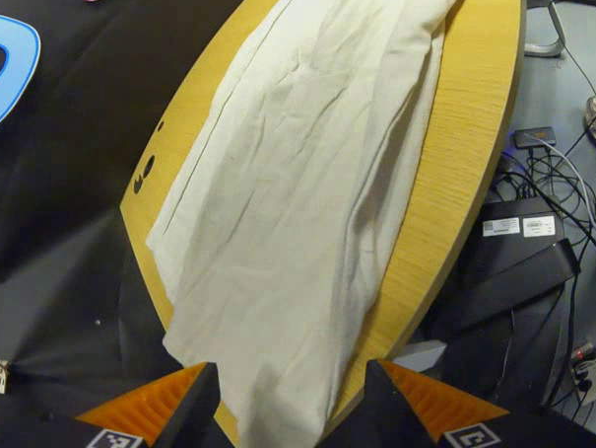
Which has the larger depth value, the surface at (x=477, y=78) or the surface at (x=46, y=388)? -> the surface at (x=46, y=388)
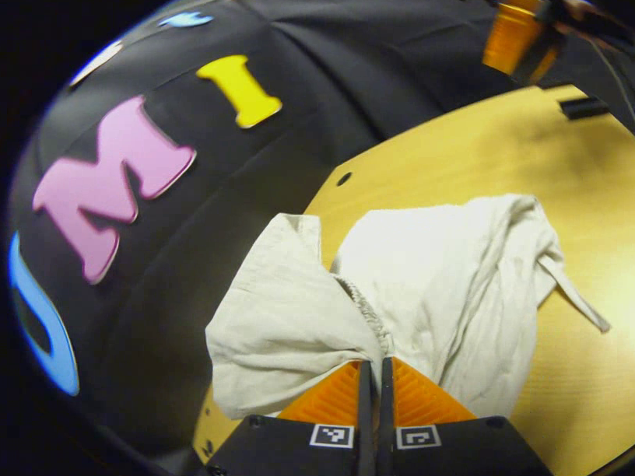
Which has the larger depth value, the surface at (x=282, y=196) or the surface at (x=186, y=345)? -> the surface at (x=282, y=196)
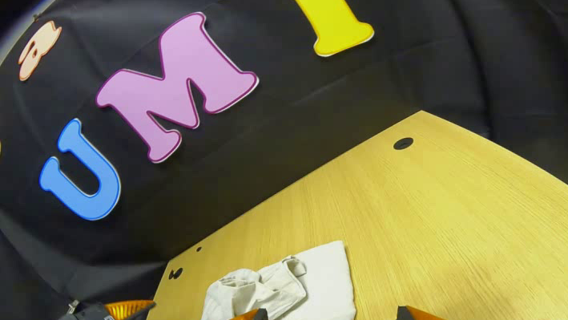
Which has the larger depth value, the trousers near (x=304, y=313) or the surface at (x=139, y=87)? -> the surface at (x=139, y=87)
